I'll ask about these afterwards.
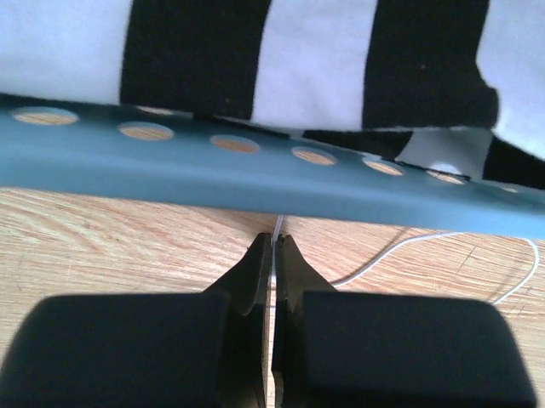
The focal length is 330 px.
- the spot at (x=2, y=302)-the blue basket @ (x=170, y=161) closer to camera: the blue basket @ (x=170, y=161)
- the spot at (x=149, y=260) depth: 14.8 centimeters
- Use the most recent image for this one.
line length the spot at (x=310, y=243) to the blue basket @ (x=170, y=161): 11.9 centimeters
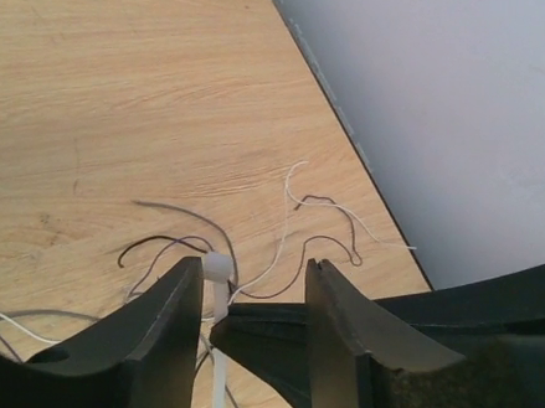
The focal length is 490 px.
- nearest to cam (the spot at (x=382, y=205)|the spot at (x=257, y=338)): the spot at (x=257, y=338)
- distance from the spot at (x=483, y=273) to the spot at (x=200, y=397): 46.4 centimeters
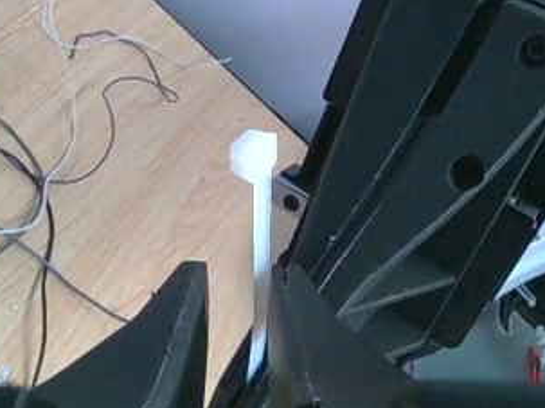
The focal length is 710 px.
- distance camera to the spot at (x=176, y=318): 10.6 centimeters
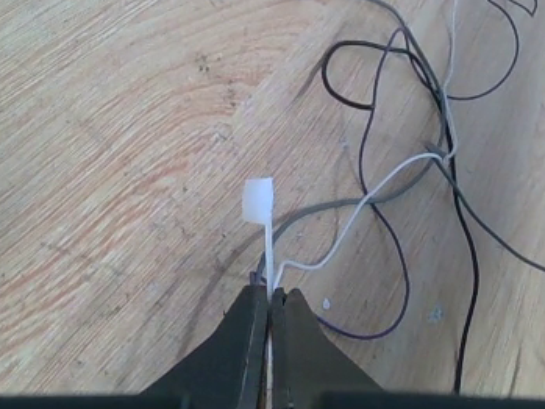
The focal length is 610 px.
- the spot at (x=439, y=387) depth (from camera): 31.9 centimeters
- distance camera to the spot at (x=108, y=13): 25.8 centimeters
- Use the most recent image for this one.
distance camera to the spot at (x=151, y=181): 24.4 centimeters
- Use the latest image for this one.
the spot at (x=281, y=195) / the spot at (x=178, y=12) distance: 9.7 centimeters
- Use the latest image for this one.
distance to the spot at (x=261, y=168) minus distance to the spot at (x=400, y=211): -5.9 centimeters
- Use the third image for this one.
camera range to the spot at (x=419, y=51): 17.2 centimeters
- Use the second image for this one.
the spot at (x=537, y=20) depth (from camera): 58.3 centimeters
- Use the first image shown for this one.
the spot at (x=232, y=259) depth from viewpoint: 15.5 centimeters
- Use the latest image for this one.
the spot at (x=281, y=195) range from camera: 28.9 centimeters
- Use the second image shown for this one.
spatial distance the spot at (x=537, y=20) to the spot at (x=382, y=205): 29.1 centimeters
